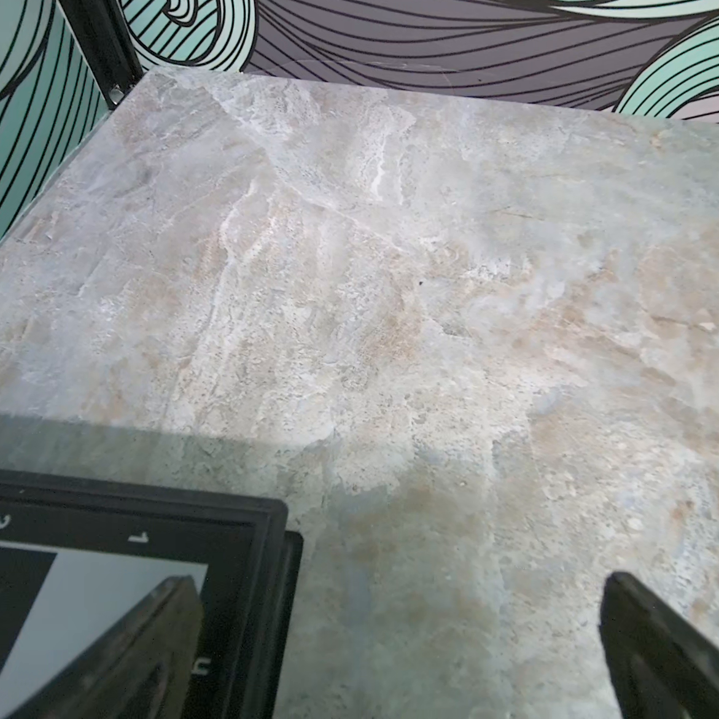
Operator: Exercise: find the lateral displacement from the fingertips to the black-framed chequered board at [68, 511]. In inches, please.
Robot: 3.6 inches to the left.
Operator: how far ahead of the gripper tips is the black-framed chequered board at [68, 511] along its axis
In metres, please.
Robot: Around 0.022 metres.
